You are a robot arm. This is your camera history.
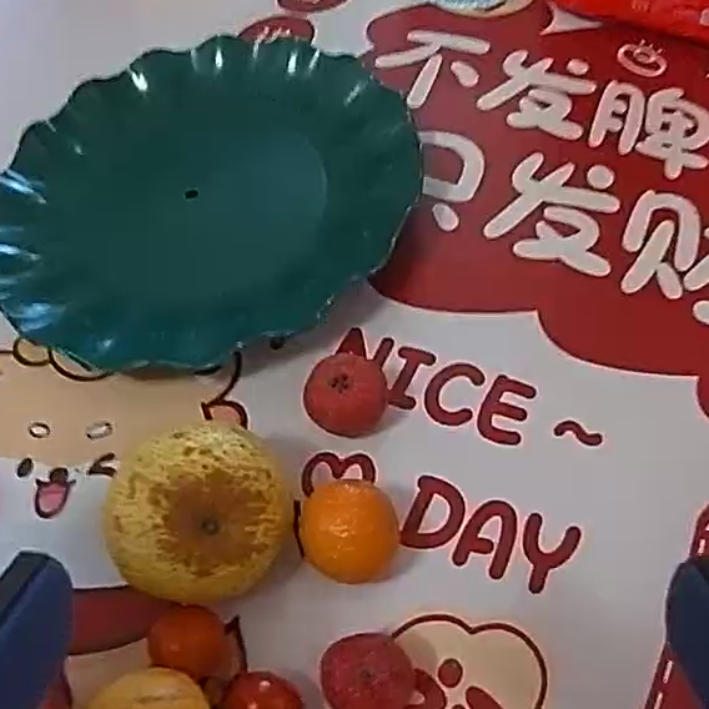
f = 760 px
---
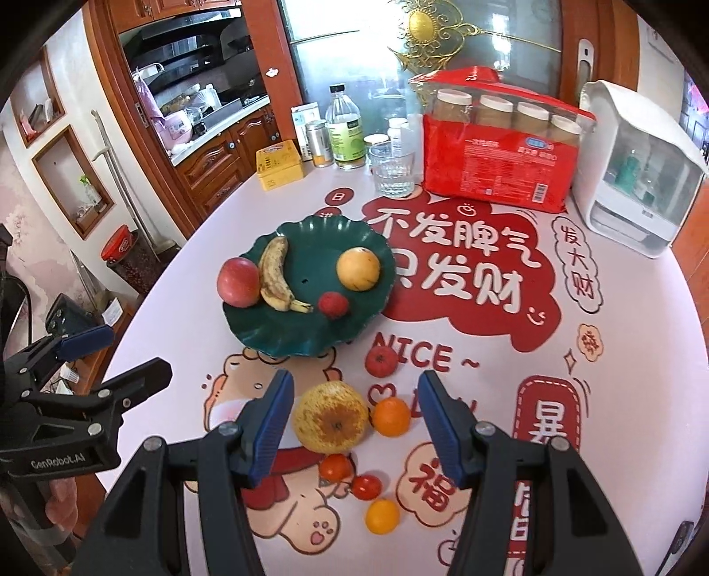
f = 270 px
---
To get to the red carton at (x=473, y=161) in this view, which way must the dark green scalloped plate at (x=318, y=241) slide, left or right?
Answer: right
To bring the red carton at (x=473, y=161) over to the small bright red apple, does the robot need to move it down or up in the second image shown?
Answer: down
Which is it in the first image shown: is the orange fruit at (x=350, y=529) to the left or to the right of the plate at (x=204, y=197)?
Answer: right
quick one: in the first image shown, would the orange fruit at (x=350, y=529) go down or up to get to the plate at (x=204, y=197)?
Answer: up
